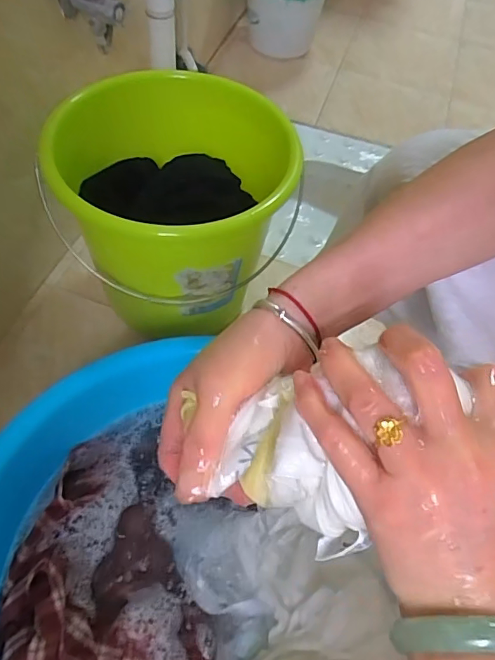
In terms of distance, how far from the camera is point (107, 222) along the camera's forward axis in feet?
1.623

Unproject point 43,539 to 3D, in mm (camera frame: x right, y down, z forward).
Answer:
(-222, 227, 538)

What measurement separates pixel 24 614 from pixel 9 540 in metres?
0.076

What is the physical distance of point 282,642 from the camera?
478 mm

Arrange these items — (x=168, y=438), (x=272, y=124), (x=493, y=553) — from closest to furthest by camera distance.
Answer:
(x=493, y=553) → (x=168, y=438) → (x=272, y=124)

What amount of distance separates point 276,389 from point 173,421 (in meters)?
0.069

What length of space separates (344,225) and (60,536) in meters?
0.461

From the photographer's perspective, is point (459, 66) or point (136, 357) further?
point (459, 66)

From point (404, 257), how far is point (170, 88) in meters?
0.490

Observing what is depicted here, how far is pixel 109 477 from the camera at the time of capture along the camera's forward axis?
0.578m

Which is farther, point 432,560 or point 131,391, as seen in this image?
point 131,391

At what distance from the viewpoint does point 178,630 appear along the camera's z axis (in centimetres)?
50.9

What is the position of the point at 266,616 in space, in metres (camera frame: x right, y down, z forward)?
(0.019, 0.296, 0.520)

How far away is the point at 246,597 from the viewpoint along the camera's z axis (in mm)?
531

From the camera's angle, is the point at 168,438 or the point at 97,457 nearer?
the point at 168,438

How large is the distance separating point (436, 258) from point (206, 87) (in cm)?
48.7

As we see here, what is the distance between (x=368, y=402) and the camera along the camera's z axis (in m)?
0.212

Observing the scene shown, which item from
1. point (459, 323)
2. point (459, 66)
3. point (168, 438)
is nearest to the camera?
point (168, 438)

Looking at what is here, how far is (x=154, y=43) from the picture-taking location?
835mm

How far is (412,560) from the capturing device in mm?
211

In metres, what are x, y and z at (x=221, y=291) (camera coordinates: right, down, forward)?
(-0.035, -0.053, 0.638)

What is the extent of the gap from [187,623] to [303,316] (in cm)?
39.0

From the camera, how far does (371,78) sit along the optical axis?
120.1 cm
